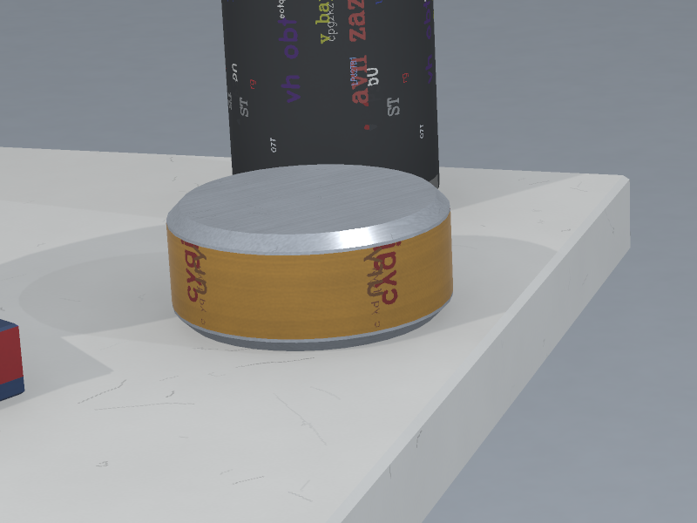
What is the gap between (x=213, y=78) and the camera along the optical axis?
4.322 metres

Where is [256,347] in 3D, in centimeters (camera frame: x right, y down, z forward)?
(-2.6, 2.5, 63.1)

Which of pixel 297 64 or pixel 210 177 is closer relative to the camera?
pixel 297 64

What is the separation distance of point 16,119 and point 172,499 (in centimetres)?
358.3

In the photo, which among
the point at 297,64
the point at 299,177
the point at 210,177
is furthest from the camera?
the point at 210,177

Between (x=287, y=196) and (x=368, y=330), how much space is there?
0.181 feet

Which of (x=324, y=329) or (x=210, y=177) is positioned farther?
(x=210, y=177)

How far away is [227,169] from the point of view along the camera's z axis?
2.721ft

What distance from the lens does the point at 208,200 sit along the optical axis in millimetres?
656

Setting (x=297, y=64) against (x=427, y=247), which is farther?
(x=297, y=64)

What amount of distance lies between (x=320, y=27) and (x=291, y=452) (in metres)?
0.208

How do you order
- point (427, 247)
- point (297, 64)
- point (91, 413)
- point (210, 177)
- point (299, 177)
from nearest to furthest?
1. point (91, 413)
2. point (427, 247)
3. point (299, 177)
4. point (297, 64)
5. point (210, 177)

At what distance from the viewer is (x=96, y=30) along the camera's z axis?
4853 mm

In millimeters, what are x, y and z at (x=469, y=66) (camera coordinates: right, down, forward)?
(237, -383, 4314)

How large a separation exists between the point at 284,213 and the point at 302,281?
30 millimetres

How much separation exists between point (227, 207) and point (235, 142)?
111 mm

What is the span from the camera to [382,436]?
56.4cm

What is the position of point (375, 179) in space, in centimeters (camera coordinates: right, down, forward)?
(0.8, -2.5, 67.1)

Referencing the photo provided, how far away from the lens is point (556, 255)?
70.7 cm

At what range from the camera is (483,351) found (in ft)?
2.056

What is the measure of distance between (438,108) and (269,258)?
133.25 inches

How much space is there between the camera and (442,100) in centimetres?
404.4

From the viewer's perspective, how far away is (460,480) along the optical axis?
2340 millimetres
